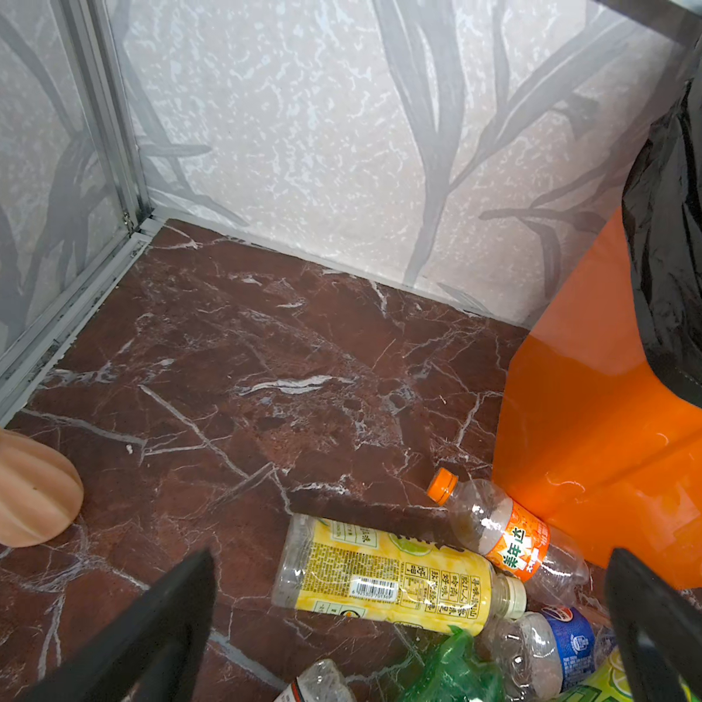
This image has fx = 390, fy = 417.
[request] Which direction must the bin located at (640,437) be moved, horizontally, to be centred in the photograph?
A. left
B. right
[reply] A
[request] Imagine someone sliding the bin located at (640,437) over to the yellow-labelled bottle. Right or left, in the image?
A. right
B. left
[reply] B
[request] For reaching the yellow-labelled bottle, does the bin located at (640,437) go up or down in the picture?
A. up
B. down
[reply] B
